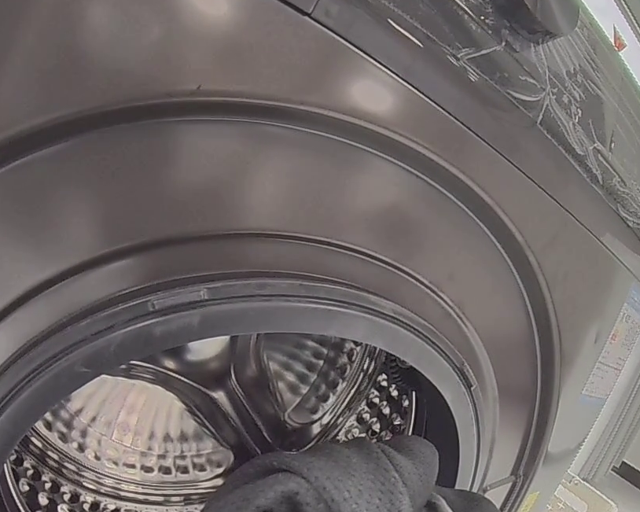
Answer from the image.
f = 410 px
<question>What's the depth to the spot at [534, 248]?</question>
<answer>8.3 in</answer>
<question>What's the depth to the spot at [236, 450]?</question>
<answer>20.3 in</answer>
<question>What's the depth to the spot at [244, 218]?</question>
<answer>6.3 in</answer>
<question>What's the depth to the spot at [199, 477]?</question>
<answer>19.9 in</answer>
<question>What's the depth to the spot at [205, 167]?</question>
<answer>5.8 in</answer>
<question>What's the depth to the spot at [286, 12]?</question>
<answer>5.3 in</answer>
